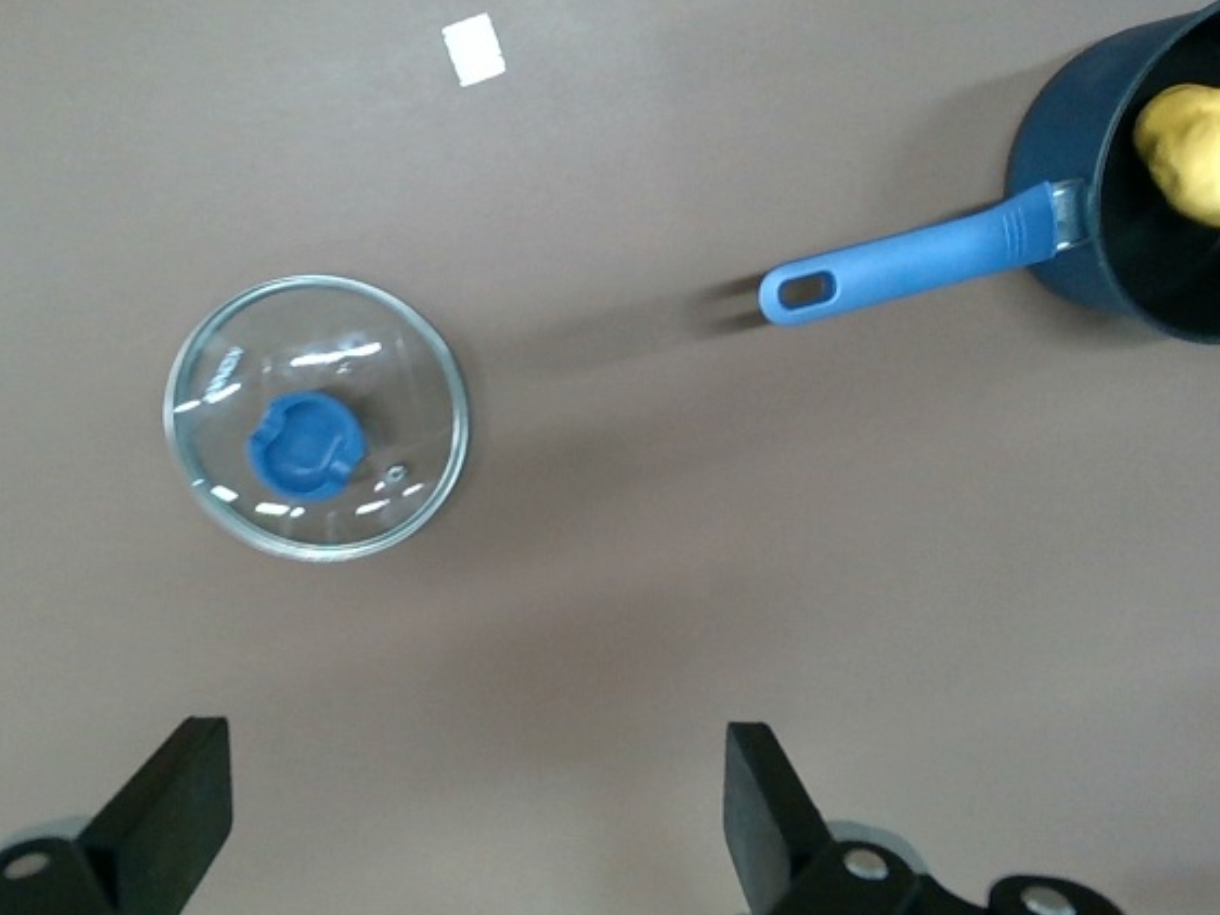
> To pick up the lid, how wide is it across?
17.1 cm.
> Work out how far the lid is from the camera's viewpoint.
44.3 cm.
